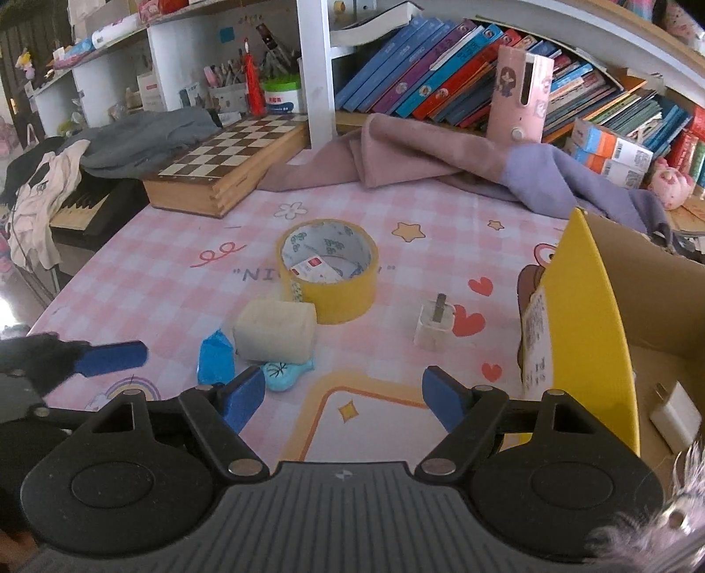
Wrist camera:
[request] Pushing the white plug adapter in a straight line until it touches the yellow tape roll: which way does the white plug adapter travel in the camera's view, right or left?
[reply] left
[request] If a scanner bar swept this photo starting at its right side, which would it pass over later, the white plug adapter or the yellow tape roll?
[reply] the yellow tape roll
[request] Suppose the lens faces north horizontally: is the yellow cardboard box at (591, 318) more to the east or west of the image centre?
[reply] east
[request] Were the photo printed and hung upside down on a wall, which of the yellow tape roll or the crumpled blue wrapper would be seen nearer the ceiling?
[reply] the crumpled blue wrapper
